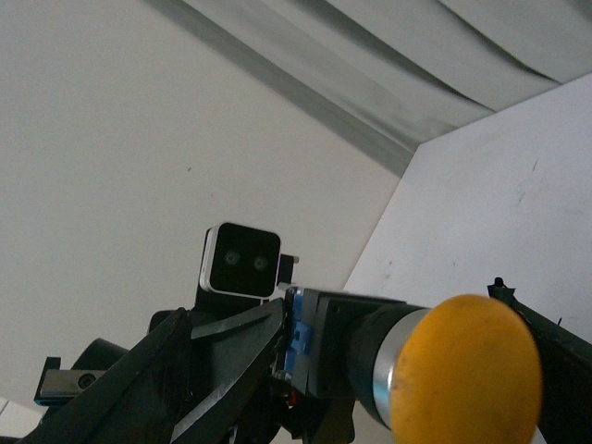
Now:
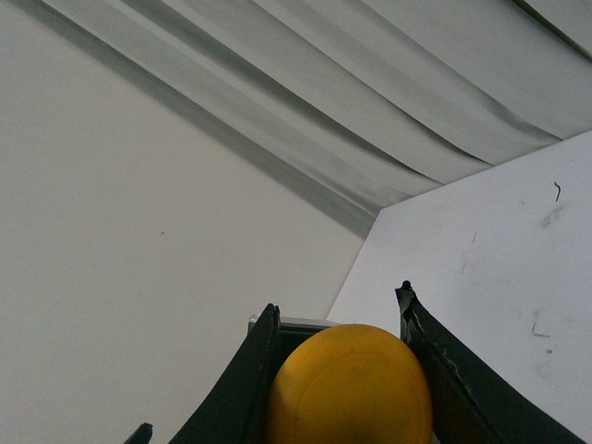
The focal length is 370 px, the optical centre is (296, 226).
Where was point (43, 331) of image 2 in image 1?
[80, 266]
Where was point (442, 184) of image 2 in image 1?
[494, 111]
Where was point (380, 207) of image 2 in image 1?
[419, 142]
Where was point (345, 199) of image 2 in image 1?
[381, 133]
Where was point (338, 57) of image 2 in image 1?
out of view
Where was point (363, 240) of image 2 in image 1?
[399, 176]
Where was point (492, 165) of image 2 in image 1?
[560, 83]
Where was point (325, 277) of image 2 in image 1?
[358, 216]
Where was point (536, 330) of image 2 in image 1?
out of view
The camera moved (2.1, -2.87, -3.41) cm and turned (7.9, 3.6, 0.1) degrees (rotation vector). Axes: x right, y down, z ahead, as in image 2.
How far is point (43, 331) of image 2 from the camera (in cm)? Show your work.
Match in image 1: (80, 266)
Lens distortion: small
Without the rotation = (80, 266) rotated by (-7.9, -3.6, -0.1) degrees = (42, 322)
Parallax in y = 322 - 331 = -9 px, too small to triangulate
Estimated depth: about 70.5 cm
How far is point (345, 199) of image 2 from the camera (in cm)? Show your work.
Match in image 1: (381, 133)
Lens distortion: small
Without the rotation = (381, 133) rotated by (-7.9, -3.6, -0.1) degrees = (355, 186)
Parallax in y = 186 - 199 = -13 px
Pixels from centre = 186 - 226 = -40 px
Depth = (focal length * move down - pixels from centre * move ahead) / parallax = (370 * (-2.87) - (-40) * (-3.41)) / (-13) = (-1061.9 - 136.4) / (-13) = -1198.3 / (-13) = 92.2 cm
